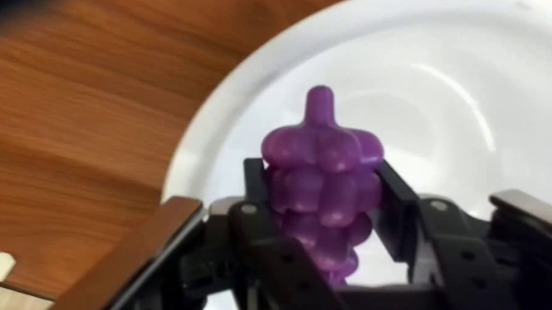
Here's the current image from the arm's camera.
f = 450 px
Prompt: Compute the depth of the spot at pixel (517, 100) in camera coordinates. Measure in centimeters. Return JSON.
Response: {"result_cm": 21.7}

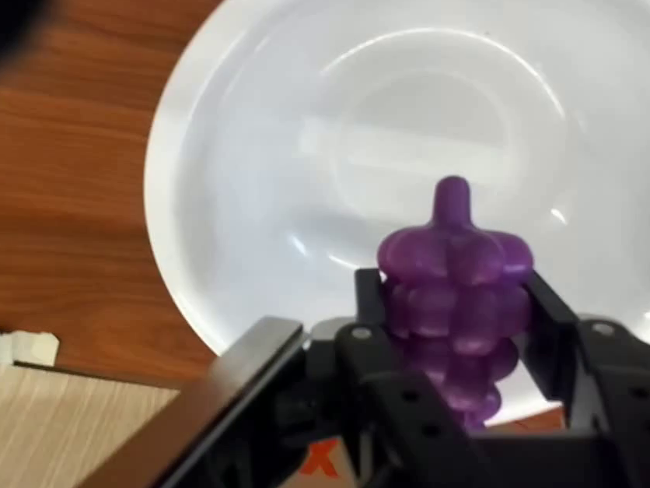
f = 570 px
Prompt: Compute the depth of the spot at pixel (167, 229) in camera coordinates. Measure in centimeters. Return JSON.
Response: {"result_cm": 20.6}

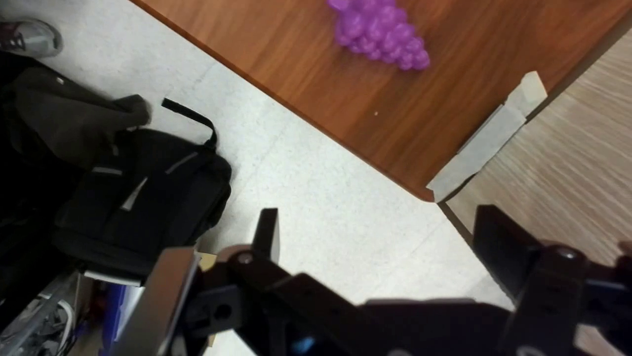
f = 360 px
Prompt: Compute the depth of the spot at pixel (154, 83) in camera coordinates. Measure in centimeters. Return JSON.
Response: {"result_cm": 101.4}

